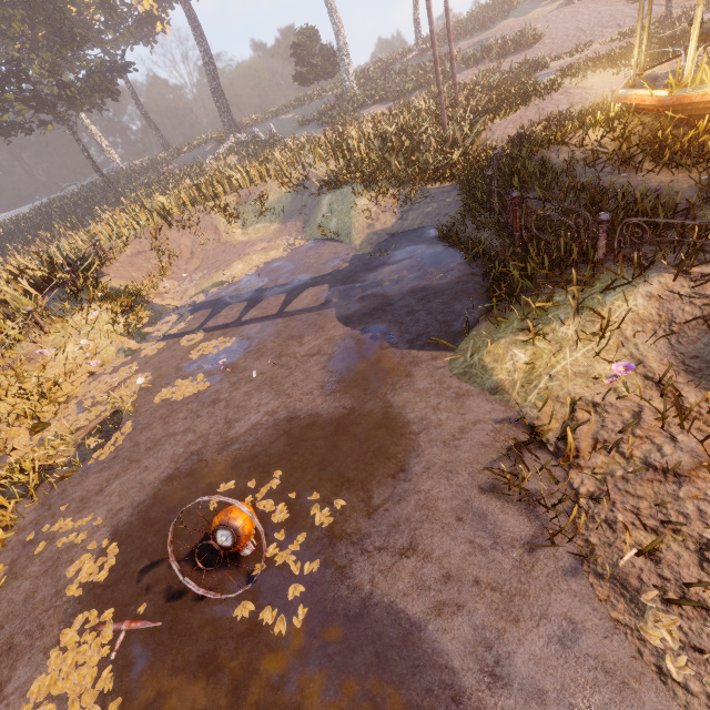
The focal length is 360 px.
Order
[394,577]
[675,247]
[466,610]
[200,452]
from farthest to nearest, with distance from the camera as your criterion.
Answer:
[200,452]
[675,247]
[394,577]
[466,610]

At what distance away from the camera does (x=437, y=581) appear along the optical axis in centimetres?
309

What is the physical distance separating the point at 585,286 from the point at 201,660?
5862 mm

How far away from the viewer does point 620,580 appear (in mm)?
2646

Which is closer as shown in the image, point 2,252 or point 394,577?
point 394,577

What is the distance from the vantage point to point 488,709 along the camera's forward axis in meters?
2.40

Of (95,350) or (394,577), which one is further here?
(95,350)

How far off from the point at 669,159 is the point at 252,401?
8682mm

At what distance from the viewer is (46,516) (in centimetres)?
532

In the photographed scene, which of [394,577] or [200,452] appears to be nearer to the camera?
[394,577]

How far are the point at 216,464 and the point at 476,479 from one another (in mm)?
3550

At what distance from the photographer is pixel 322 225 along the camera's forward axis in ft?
42.7

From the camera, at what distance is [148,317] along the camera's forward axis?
10922 millimetres

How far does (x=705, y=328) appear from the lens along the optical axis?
3990 mm

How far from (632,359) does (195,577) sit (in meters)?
5.42

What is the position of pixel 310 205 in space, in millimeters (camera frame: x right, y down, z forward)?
(-1782, -5917, 14078)

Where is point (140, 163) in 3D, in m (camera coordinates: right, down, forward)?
(-27.42, -24.44, 45.34)

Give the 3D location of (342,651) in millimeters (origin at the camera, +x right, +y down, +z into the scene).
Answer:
(-104, 2425, 2900)

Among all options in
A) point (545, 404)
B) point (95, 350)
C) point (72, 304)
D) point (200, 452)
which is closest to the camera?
point (545, 404)

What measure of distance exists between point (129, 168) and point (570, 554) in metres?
58.3

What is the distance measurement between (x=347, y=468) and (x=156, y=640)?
2449mm

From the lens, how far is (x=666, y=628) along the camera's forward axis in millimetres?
2363

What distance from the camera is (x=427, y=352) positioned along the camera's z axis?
5.70 metres
